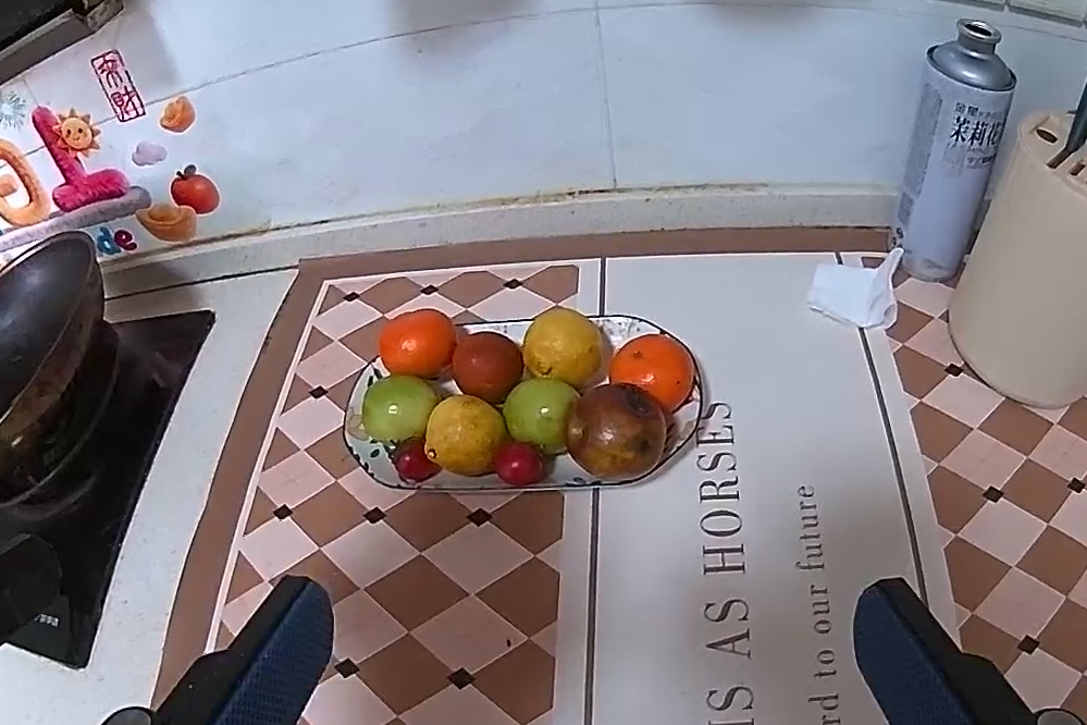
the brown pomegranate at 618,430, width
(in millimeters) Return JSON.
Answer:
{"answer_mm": 66}
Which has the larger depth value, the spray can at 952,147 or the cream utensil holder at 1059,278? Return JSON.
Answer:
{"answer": "spray can"}
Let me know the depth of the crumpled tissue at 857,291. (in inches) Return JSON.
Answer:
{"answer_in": 22.3}
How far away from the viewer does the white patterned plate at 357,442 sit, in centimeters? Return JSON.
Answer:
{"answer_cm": 50.6}
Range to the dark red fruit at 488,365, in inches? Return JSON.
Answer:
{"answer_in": 19.8}
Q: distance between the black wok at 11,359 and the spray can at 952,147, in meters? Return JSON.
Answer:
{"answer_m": 0.976}
